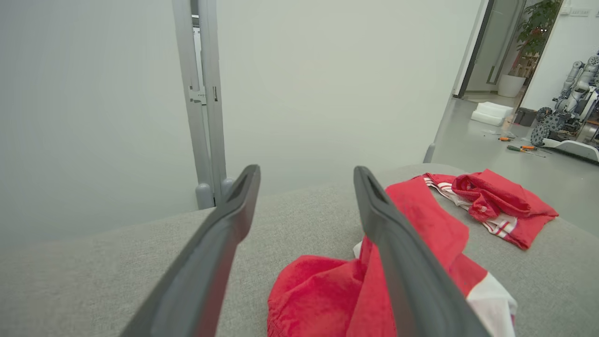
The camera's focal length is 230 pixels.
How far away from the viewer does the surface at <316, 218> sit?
34.8 centimeters
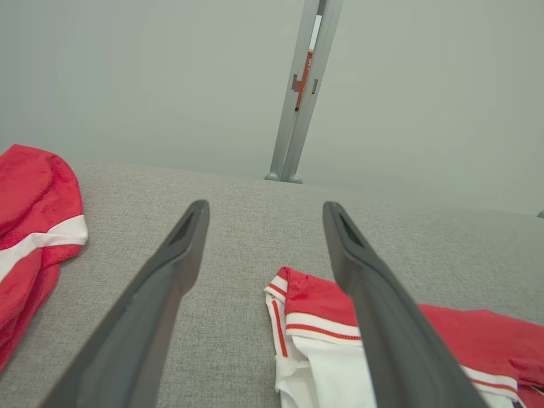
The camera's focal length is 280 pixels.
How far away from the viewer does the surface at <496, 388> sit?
19.3 centimeters
